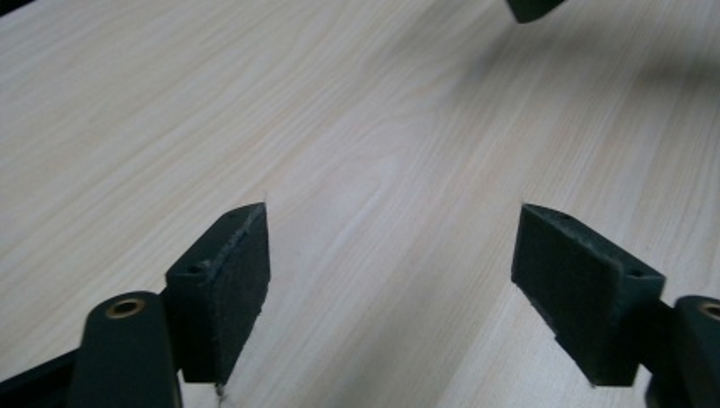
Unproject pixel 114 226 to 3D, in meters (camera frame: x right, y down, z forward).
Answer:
(-0.137, 0.013, 0.204)

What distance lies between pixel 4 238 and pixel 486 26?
0.349 meters

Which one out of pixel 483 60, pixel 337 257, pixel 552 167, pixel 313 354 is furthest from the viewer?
pixel 483 60

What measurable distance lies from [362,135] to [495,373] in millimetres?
150

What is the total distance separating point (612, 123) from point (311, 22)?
0.232 meters

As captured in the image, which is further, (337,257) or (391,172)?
(391,172)

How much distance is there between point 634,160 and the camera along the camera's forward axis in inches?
8.59

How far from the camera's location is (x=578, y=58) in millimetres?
268

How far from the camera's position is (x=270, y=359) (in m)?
0.166

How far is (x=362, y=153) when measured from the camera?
0.226 m

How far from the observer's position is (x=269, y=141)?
233 mm

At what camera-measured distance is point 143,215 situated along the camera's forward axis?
0.207 metres

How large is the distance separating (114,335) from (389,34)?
0.928ft

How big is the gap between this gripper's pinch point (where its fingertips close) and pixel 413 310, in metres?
0.078

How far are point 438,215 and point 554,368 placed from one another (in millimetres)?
89

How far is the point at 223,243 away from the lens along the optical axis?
0.252 feet

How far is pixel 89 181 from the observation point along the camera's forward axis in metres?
0.221

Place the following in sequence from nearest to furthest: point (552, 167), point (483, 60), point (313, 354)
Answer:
point (313, 354) → point (552, 167) → point (483, 60)

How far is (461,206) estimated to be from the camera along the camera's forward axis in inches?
8.07

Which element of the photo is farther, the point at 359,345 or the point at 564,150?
the point at 564,150

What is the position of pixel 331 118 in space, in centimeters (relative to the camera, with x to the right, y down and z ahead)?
(-1.9, -5.6, 24.2)

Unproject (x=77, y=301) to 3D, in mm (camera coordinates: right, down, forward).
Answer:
(-141, 49, 182)

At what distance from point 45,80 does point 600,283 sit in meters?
0.361

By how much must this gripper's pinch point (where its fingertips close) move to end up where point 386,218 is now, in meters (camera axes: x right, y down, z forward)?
(0.005, 0.000, 0.089)

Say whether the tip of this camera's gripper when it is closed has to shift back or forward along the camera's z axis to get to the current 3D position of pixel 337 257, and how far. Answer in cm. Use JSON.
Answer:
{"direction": "forward", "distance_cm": 7.7}

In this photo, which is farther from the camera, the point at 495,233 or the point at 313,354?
the point at 495,233

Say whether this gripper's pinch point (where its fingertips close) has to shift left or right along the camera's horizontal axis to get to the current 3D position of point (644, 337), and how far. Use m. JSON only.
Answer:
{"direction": "right", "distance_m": 0.045}
